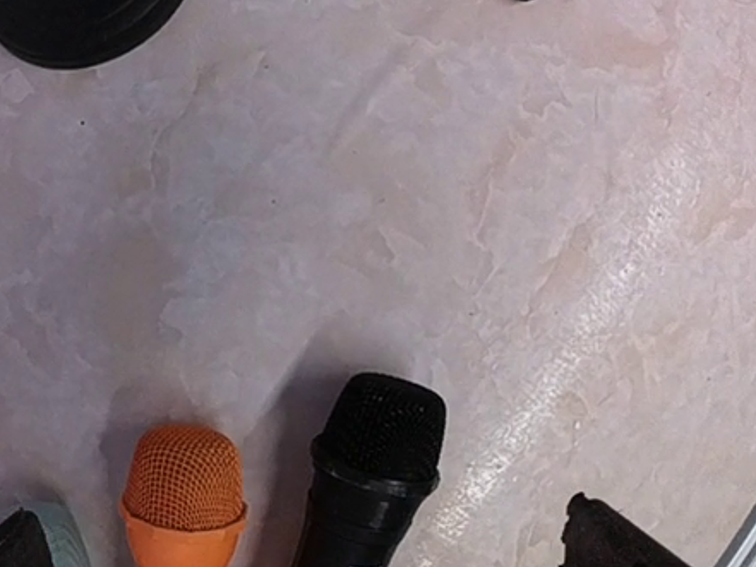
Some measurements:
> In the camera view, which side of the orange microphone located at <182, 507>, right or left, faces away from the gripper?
Left
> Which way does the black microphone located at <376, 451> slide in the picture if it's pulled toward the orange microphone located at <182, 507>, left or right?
Left
